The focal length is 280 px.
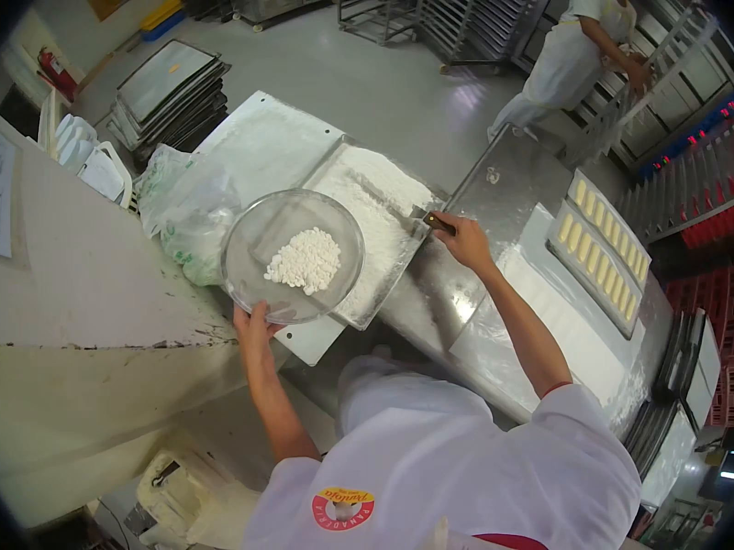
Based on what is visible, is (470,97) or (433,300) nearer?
(433,300)

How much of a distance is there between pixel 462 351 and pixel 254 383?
40.9cm

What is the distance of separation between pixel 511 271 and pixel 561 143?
1309mm

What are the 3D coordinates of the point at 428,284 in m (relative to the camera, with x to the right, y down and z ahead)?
(0.127, 0.020, 0.575)

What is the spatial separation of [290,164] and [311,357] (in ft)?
1.44

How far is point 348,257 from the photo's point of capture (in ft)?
1.69

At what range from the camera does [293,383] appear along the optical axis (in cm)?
116.8

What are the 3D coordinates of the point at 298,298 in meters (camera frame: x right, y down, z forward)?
(-0.133, 0.046, 0.539)

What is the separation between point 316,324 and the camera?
543 mm

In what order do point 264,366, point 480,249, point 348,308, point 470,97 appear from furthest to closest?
point 470,97 > point 348,308 > point 480,249 > point 264,366

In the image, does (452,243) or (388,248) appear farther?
(388,248)

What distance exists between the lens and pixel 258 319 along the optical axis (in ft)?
1.30

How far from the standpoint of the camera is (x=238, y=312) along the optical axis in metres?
0.41

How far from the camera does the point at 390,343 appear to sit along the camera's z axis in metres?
1.22

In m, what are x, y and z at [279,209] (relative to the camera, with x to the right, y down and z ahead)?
(-0.171, -0.128, 0.521)

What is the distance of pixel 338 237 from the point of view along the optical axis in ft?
1.75

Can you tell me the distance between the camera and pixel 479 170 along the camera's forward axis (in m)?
0.64

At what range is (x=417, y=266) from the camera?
0.58 meters

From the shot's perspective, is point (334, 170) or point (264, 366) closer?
point (264, 366)

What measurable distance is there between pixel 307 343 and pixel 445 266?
0.33 m

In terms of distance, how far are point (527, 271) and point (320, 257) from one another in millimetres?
467

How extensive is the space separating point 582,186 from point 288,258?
2.757ft

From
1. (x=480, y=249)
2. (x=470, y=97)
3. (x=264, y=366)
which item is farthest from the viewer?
(x=470, y=97)
